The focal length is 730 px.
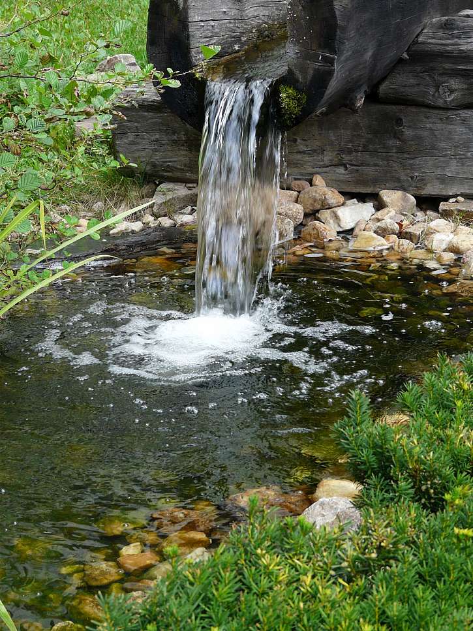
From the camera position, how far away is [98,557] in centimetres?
234

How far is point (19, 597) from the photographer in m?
2.16

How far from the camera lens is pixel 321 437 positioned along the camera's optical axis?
3.11 m

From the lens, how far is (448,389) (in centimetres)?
217

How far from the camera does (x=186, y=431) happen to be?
10.4 ft

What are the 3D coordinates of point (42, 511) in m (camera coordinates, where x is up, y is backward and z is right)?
(-0.69, -2.58, -0.68)

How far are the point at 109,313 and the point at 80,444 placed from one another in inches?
61.2

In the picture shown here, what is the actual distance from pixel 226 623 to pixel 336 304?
3.31m

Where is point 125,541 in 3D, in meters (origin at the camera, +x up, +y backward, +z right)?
(-0.75, -2.42, -0.37)

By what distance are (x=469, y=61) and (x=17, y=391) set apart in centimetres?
408

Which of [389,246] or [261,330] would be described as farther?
[389,246]

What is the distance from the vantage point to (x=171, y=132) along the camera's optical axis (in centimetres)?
644

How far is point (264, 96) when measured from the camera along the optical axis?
16.0 ft

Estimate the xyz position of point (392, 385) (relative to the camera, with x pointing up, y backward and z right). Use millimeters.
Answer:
(-336, -3527, 751)

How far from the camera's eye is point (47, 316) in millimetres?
4406

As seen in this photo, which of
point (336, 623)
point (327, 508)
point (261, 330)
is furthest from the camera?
point (261, 330)

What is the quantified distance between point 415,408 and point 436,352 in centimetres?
179

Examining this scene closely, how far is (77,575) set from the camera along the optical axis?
7.39 ft

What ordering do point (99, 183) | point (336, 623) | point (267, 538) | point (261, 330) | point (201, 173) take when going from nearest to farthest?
1. point (336, 623)
2. point (267, 538)
3. point (261, 330)
4. point (201, 173)
5. point (99, 183)

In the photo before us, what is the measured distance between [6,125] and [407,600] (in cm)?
221

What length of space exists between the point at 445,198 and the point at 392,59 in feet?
4.16

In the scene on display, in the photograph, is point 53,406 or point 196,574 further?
point 53,406

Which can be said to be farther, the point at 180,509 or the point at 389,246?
the point at 389,246
